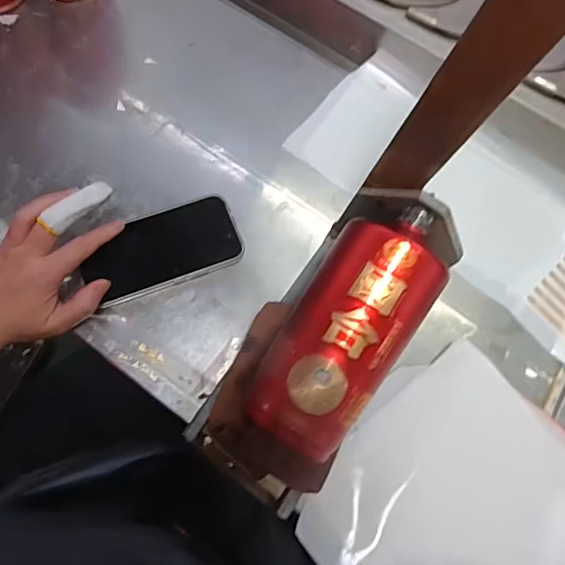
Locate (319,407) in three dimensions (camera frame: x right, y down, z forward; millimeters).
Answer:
(22, 83, 326)

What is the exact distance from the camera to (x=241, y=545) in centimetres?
47.2

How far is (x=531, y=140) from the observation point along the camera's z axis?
1.813 feet

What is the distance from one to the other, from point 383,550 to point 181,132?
44.3 centimetres

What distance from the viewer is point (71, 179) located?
46.0 cm

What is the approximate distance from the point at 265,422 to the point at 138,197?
0.855 ft

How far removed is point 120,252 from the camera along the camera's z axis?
0.427 meters

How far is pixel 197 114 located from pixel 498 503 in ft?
1.552

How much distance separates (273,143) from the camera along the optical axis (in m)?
0.512

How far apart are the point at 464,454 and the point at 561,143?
0.351 metres

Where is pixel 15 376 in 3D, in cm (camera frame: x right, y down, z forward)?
(-53.5, 18.5, 88.5)

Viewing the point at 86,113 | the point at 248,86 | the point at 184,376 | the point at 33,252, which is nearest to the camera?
the point at 33,252

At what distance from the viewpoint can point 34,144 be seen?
0.463 m

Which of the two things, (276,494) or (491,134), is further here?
(491,134)

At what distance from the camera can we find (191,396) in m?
0.414

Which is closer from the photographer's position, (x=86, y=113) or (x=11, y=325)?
(x=11, y=325)

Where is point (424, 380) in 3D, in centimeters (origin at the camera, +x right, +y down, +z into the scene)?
(12.7, 8.8, 45.7)

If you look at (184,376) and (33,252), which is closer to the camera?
(33,252)

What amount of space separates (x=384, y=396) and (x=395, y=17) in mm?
432

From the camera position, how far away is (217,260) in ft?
1.459

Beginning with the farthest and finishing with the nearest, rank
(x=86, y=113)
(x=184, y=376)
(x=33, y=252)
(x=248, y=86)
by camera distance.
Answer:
(x=248, y=86), (x=86, y=113), (x=184, y=376), (x=33, y=252)

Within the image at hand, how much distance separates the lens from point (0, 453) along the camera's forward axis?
2.781ft

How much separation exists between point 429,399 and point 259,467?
0.173m
